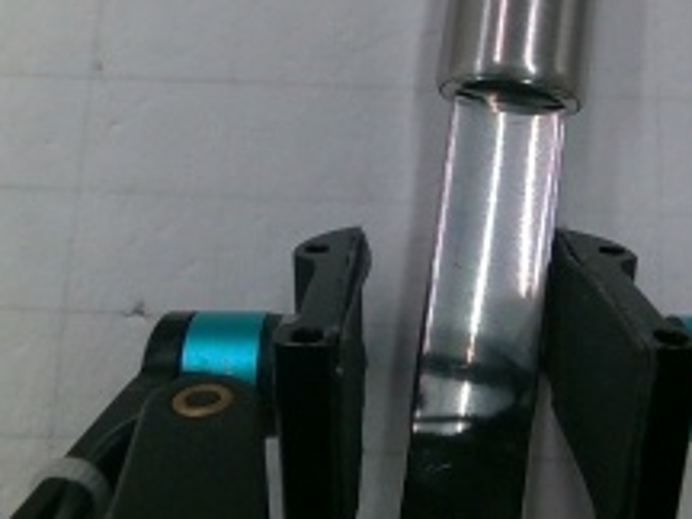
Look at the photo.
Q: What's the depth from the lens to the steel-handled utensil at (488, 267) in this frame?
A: 8.7 centimetres, roughly.
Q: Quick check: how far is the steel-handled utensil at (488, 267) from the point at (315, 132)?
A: I'd say 4.2 centimetres.
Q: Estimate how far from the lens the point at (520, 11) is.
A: 9.8 centimetres or so.
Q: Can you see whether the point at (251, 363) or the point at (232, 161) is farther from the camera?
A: The farther one is the point at (232, 161).
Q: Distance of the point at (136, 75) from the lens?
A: About 11.8 centimetres from the camera.
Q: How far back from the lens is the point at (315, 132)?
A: Depth: 11.5 centimetres.
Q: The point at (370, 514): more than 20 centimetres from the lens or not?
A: no
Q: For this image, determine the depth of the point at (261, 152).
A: Close to 11.5 centimetres.
